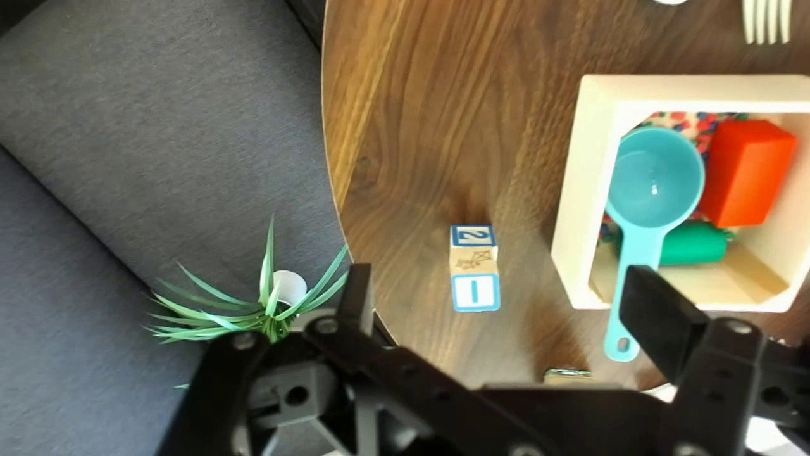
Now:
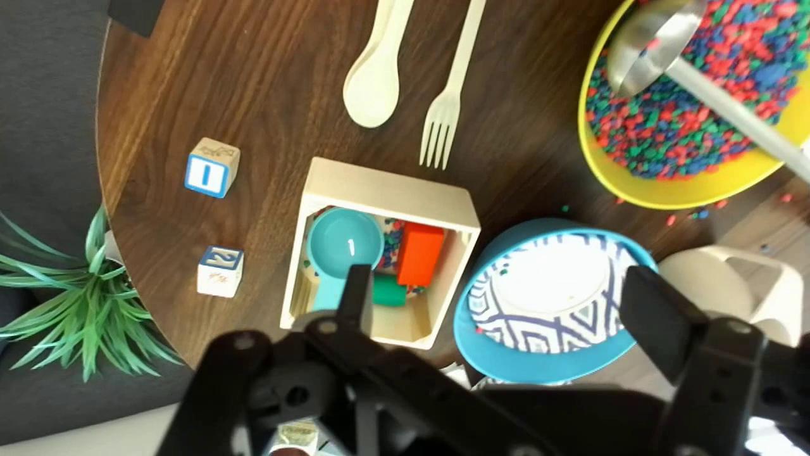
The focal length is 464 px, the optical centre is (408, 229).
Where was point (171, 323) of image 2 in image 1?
[409, 334]
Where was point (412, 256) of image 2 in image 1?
[743, 182]
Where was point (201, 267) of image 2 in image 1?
[452, 250]
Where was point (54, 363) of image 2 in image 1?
hidden
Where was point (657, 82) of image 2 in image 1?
out of view
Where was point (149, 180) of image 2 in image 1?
[382, 155]
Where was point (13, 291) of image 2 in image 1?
[199, 346]
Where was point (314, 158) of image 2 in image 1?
[583, 77]
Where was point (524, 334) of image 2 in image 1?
out of view
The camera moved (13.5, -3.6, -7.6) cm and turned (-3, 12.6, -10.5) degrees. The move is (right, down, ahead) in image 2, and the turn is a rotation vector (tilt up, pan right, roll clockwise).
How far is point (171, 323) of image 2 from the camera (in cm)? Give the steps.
In image 1: (409, 334)
Lens distortion: small
Corrected for the turn = (409, 334) rotated by (3, -12.6, 10.5) degrees = (289, 300)
Disparity in x = 289 - 171 = 118 px
Pixels from centre = 289 - 408 = -119 px
Depth = (focal length × move right - pixels from centre × move ahead) / disparity = (464 × 13.5 - (-119) × (-7.6)) / 118 = (6264 - 904.4) / 118 = 5359.6 / 118 = 45.4 cm
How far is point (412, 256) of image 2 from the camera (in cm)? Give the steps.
In image 1: (743, 182)
Lens distortion: small
Corrected for the turn = (743, 182) rotated by (3, -12.6, 10.5) degrees = (613, 211)
Disparity in x = 613 - 412 = 201 px
Pixels from centre = 613 - 408 = 205 px
Depth = (focal length × move right - pixels from centre × move ahead) / disparity = (464 × 13.5 - 205 × (-7.6)) / 201 = (6264 - (-1558)) / 201 = 7822 / 201 = 38.9 cm
